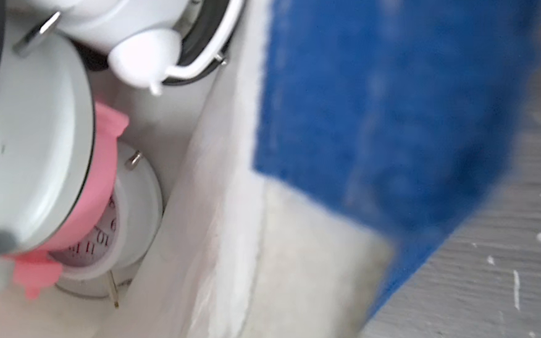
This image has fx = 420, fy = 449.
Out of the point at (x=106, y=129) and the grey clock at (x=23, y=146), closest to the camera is the grey clock at (x=23, y=146).
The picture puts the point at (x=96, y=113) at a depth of 157 millimetres.
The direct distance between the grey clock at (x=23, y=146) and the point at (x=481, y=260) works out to 211 millimetres.
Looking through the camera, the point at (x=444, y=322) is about 226 millimetres away.
